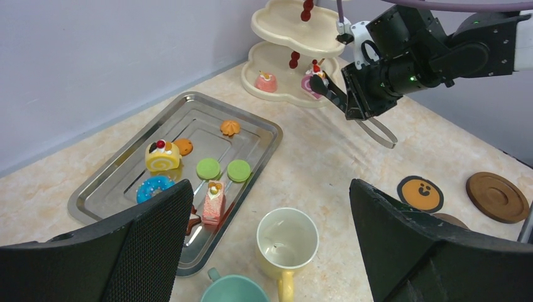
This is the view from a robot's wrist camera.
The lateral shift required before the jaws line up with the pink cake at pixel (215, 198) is 8.9 cm to the left.
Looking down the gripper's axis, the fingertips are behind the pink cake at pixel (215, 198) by 14.4 cm.
